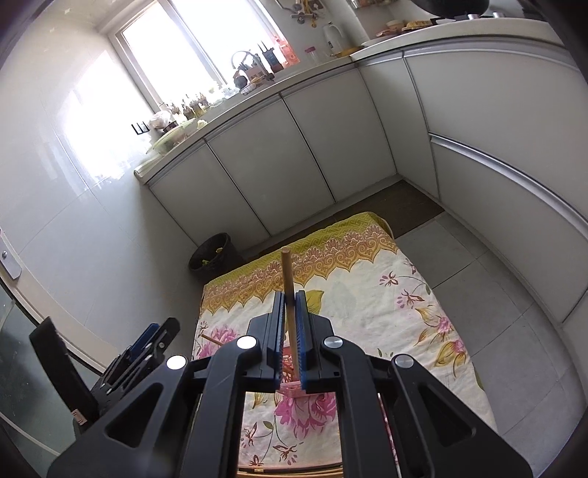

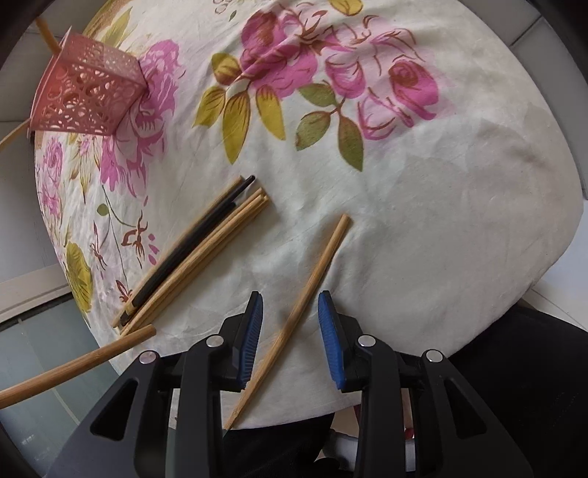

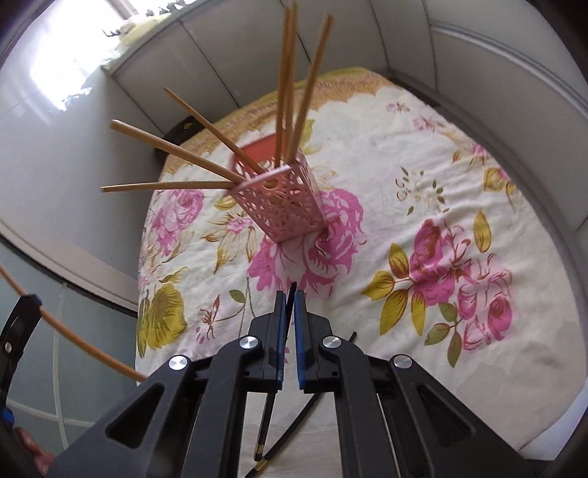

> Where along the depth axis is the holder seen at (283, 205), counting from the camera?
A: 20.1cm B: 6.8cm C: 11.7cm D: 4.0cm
A
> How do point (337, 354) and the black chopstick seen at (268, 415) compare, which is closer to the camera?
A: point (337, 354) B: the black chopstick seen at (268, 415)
A
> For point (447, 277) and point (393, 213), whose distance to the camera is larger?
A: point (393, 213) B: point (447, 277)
A
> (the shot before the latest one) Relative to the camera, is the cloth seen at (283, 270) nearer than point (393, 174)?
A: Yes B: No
B
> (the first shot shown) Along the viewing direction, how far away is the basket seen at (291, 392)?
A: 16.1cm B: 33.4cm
B
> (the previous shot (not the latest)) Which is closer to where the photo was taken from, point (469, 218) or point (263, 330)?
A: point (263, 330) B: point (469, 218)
B
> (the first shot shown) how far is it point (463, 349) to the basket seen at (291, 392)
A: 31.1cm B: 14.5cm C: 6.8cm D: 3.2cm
A
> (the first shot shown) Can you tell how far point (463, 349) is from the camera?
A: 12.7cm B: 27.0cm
B
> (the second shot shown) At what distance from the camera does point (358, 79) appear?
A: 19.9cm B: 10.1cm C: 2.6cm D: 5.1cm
B
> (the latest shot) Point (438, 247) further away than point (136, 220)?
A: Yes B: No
B
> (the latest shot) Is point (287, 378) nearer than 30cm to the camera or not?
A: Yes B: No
A
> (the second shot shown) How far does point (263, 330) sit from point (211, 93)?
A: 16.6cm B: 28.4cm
A
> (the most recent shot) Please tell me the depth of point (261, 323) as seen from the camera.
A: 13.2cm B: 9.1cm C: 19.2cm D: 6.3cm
B
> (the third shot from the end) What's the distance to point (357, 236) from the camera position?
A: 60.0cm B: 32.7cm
A
